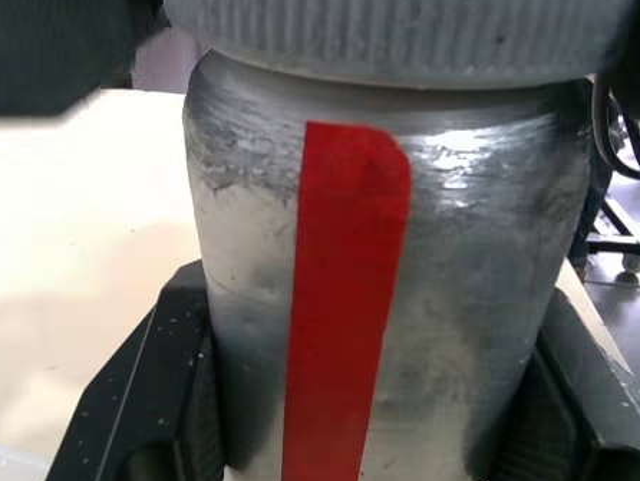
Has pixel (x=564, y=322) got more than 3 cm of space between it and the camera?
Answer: Yes.
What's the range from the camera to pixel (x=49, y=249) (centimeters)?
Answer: 37.2 cm.
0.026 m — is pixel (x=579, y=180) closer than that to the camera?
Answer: No.
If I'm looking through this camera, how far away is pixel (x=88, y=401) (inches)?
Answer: 2.5 in.
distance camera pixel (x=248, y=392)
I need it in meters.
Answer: 0.068 m.
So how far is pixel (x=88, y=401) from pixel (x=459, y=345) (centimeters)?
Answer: 4.2 cm.
